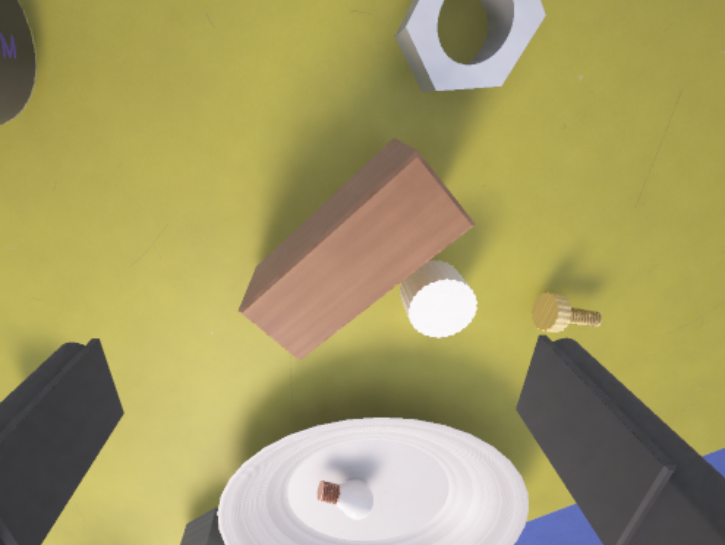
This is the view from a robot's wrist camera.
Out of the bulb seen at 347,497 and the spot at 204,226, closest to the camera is the spot at 204,226.
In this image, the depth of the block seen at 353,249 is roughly 4.9 inches.
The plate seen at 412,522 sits 10.5 inches from the camera.
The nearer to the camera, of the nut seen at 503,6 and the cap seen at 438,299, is the nut.
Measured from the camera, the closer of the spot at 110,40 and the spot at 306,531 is the spot at 110,40.
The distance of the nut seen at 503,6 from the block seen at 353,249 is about 3.7 inches.
